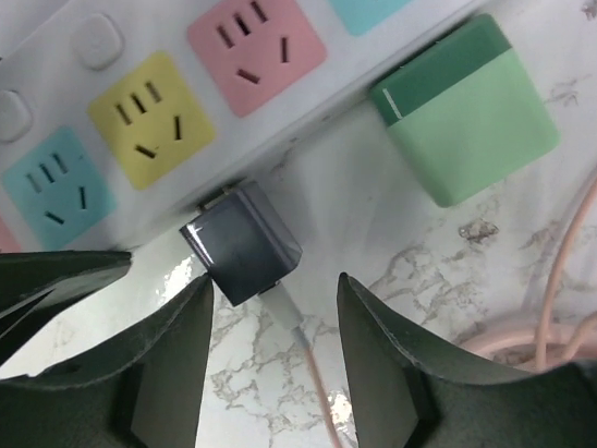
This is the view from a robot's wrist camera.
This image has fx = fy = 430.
### How much approach distance remains between the fingertips and the mint green charger block at 462,109?
23 mm

### My fingers vs the mint green charger block at 462,109: how far apart, left to right?
54 mm to the right

